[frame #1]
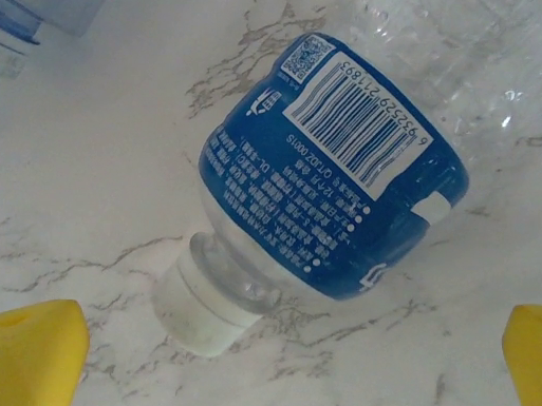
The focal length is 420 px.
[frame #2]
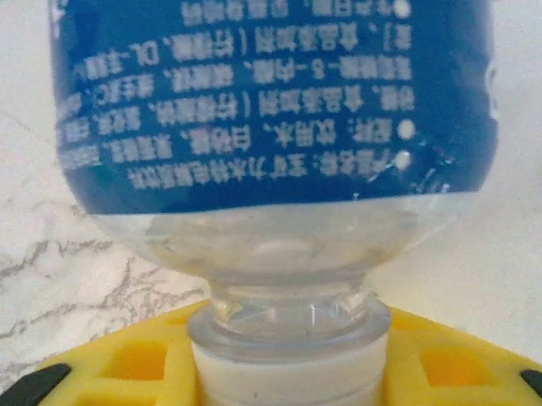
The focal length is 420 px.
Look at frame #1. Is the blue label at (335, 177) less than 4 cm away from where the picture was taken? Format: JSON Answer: {"result": false}
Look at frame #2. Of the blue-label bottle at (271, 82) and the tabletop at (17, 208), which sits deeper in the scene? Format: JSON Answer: {"result": "tabletop"}
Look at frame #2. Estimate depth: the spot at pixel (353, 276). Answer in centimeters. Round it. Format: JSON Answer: {"result_cm": 7}
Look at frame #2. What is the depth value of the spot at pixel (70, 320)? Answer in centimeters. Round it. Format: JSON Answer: {"result_cm": 11}
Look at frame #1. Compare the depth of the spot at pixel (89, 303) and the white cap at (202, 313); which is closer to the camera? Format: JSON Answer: {"result": "white cap at (202, 313)"}
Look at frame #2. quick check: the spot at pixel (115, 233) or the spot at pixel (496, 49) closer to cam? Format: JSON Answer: {"result": "spot at pixel (115, 233)"}
